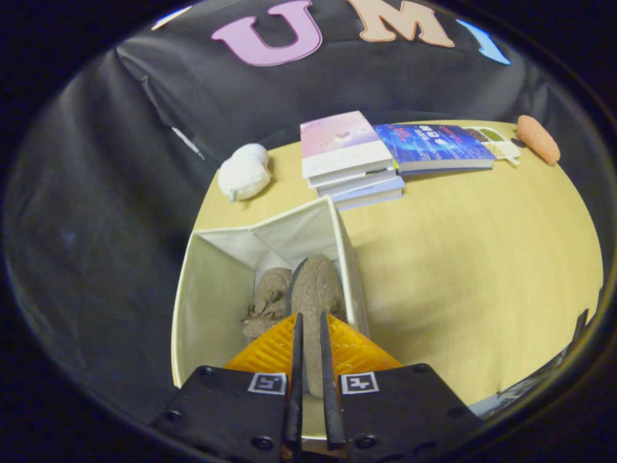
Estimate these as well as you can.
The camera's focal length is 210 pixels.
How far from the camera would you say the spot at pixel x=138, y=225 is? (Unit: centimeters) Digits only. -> 46.7
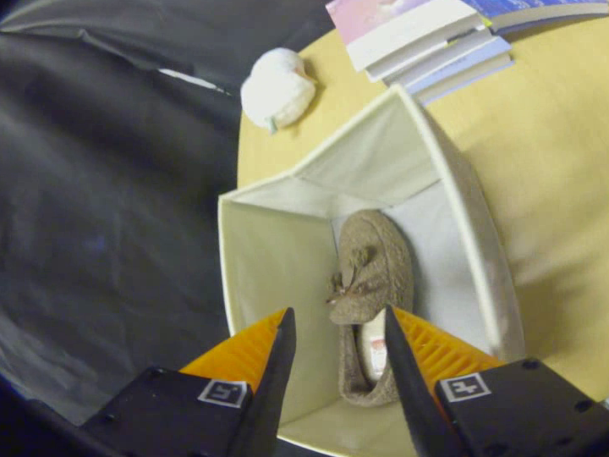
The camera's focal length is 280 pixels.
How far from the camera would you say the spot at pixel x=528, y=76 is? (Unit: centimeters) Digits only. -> 19.1
